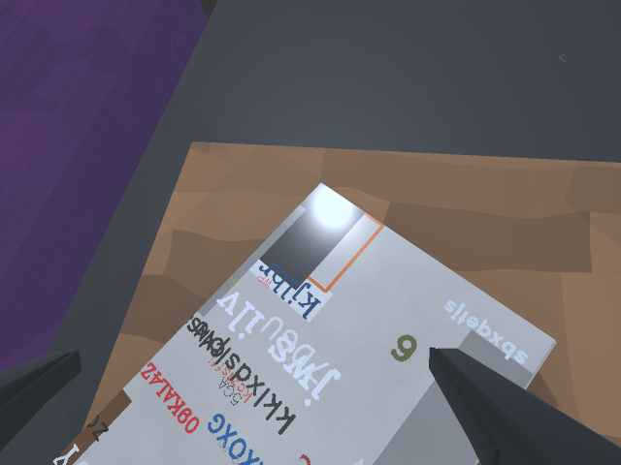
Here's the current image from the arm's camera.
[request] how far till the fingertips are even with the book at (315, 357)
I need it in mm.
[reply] 46 millimeters
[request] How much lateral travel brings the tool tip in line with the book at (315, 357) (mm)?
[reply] Right by 18 millimeters
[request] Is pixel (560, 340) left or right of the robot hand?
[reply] Right
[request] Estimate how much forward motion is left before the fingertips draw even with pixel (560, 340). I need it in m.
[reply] 0.065 meters
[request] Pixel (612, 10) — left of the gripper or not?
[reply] No
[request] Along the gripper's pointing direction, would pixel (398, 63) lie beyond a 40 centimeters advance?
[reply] No
